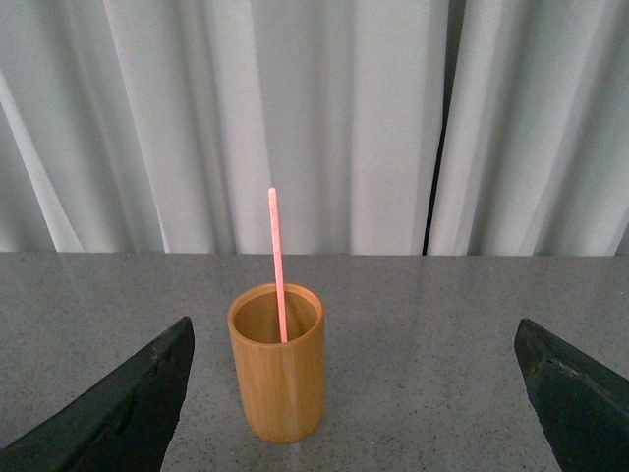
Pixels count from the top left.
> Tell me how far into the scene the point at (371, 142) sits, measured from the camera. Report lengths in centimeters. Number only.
55.4
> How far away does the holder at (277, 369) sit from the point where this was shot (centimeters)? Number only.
30.8
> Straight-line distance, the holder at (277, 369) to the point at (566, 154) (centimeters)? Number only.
51.7
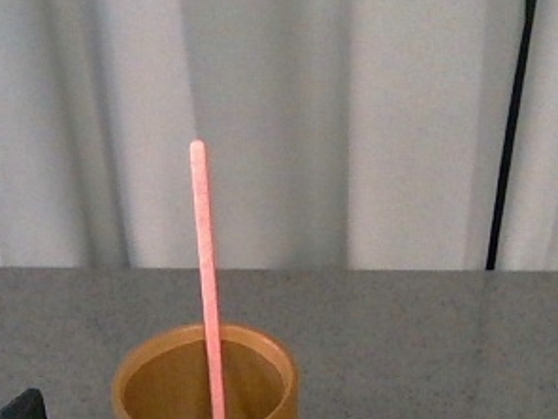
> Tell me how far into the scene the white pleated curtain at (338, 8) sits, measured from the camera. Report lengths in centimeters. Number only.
57.5
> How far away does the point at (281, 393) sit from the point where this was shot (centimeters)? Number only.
33.5
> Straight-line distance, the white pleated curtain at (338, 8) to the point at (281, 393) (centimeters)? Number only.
33.9
